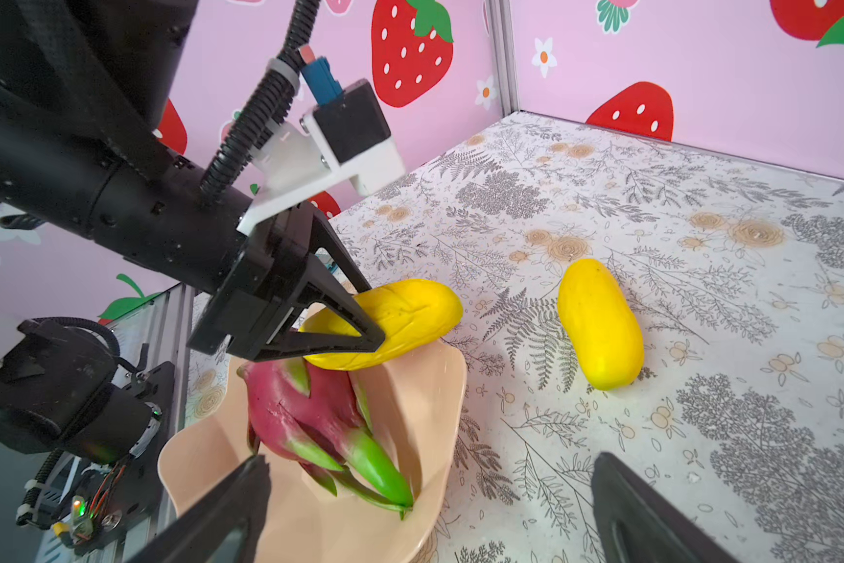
### Rotate the picture 270 degrees clockwise. Does the dragon fruit seen at column 307, row 413 end up above or below the yellow oblong fruit seen at column 598, row 319?
below

### If the photo is rotated 90 degrees clockwise, which ends up farther right: the dragon fruit seen at column 307, row 413 or the yellow oblong fruit seen at column 598, row 319?
the yellow oblong fruit

### Which side edge, right or left, could the yellow oblong fruit seen at column 598, row 319 reach with the shorter sideways trip?
right

